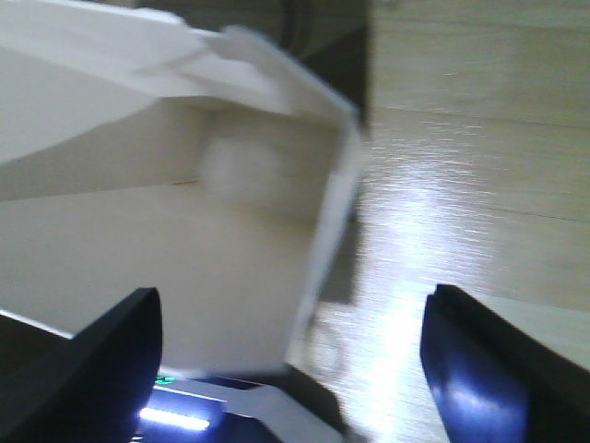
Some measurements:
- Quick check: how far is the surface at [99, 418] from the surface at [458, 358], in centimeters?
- ~7.3 cm
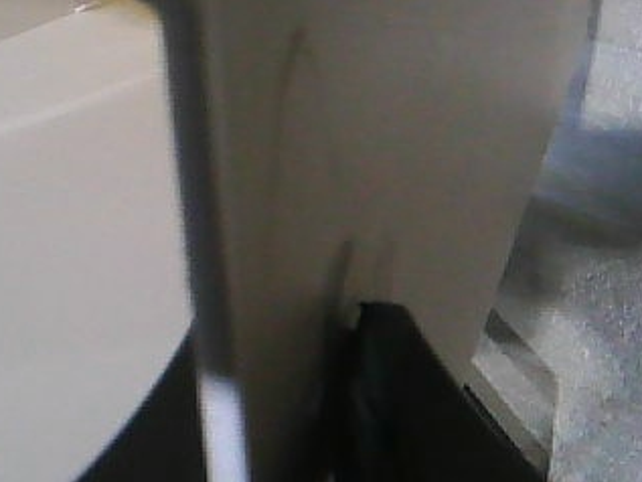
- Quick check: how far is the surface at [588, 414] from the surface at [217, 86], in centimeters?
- ~76.3 cm
